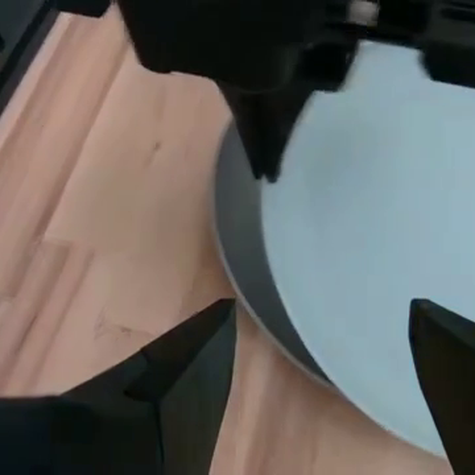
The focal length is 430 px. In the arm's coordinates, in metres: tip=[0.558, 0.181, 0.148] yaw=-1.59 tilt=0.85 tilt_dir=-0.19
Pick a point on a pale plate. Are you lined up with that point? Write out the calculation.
Pale plate: at (442, 199)
Where the gripper would land if lowered straight down: (252, 391)
Offset right in the image: about 0.120 m
Offset up in the image: about 0.120 m
Image right, in the arm's axes = (cos(yaw), sin(yaw)) = (cos(-1.59), sin(-1.59)) = (-0.019, -1.000)
Image up, in the arm's axes = (-sin(yaw), cos(yaw)) = (1.000, -0.019)
Move = offset right * image right + offset up * image up = 0.120 * (-0.019, -1.000) + 0.120 * (1.000, -0.019) = (0.118, -0.122) m
Goal = tip + move = (0.558, 0.181) + (0.118, -0.122) = (0.676, 0.059) m
Length of the move = sqrt(0.118^2 + (-0.122)^2) = 0.170 m
Lined up (within 0.02 m)? 0.170 >= 0.02, so no
